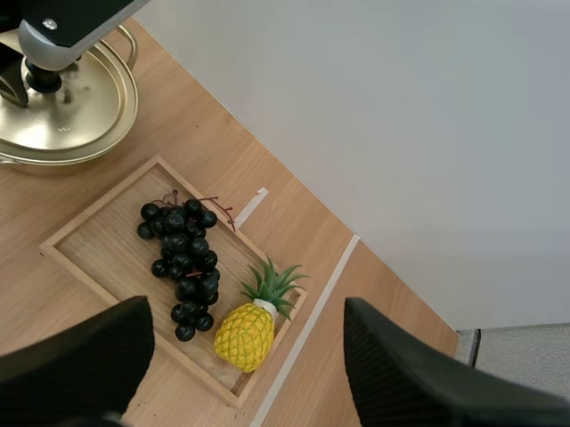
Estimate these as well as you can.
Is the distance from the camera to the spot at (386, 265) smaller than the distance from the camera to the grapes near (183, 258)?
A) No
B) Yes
A

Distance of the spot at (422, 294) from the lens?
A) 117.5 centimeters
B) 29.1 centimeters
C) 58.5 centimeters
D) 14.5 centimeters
C

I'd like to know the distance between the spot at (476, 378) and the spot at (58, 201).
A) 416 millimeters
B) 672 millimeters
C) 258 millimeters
A

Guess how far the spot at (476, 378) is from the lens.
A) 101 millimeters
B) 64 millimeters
B

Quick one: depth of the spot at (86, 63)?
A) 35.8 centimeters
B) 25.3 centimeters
A

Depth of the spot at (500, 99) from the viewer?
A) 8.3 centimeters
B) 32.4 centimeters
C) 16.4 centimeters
B

